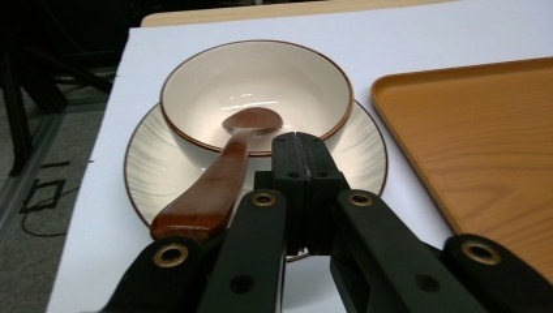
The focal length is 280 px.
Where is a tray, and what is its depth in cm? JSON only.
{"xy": [467, 115], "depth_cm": 26.4}
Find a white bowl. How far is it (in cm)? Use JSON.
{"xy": [275, 74], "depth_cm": 21.8}
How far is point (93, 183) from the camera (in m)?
0.212
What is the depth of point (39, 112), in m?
1.240
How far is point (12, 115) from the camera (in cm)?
103.2
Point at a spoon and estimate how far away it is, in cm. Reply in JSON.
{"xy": [194, 218], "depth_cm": 7.4}
